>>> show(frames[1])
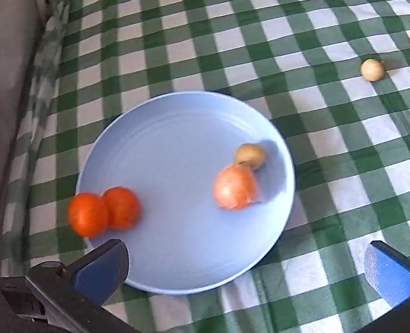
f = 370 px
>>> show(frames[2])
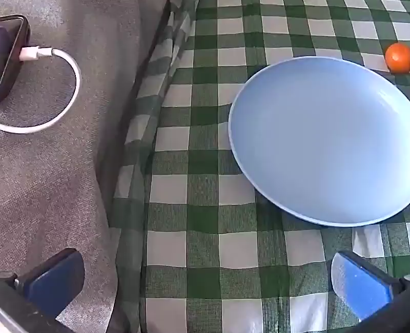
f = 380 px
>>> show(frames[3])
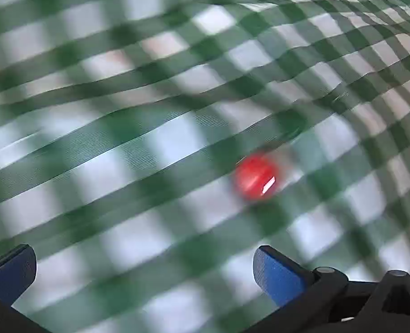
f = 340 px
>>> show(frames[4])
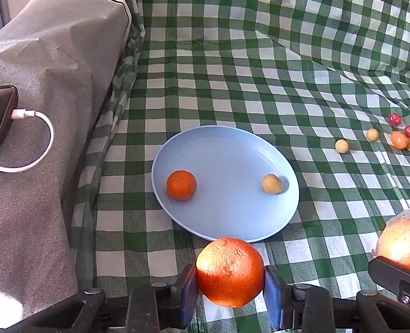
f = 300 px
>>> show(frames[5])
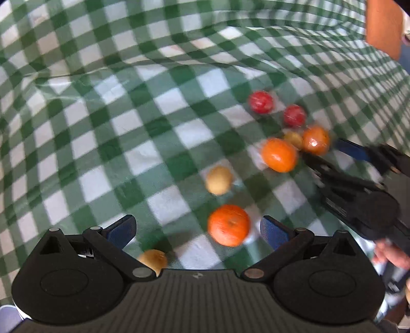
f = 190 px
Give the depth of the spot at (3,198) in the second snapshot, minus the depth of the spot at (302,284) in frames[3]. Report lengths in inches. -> 4.1
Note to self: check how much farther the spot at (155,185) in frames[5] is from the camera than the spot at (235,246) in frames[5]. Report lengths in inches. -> 1.2
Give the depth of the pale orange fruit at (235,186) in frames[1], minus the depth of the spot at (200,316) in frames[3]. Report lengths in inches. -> 3.8
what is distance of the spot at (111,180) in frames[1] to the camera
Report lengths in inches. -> 13.6
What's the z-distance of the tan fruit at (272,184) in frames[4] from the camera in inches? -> 15.7
